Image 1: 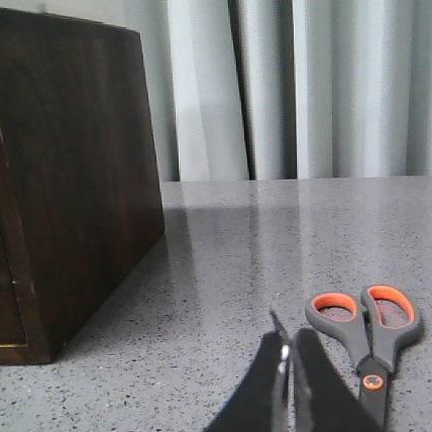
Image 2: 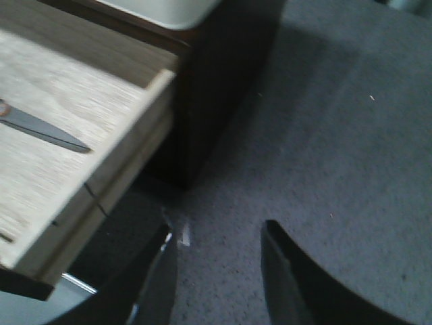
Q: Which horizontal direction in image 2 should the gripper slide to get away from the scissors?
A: right
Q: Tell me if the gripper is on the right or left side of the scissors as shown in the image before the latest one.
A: left
